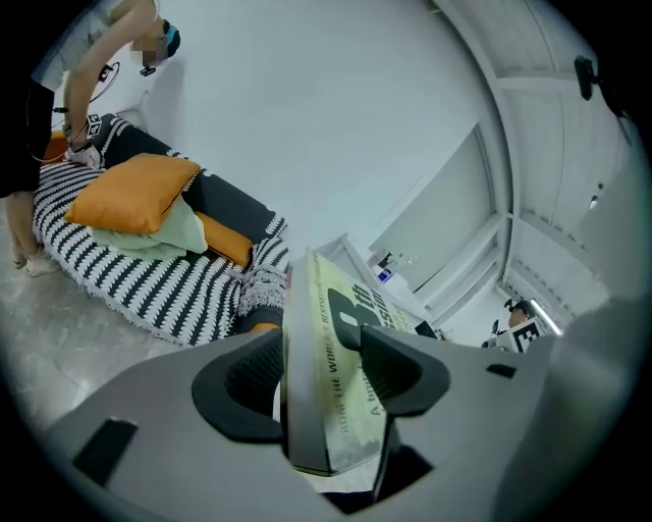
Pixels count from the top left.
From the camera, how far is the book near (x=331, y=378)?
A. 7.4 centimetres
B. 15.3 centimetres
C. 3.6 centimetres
A.
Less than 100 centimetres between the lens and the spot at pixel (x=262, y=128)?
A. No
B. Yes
B.
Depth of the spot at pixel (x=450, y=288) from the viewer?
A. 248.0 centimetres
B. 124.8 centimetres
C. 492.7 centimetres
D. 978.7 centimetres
A.
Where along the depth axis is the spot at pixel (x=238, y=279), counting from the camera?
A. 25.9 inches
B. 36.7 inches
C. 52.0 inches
A.
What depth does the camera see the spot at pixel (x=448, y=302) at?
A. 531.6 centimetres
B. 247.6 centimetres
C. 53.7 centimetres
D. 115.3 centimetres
B.
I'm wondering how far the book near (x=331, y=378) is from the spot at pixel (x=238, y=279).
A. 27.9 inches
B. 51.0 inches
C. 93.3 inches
A.
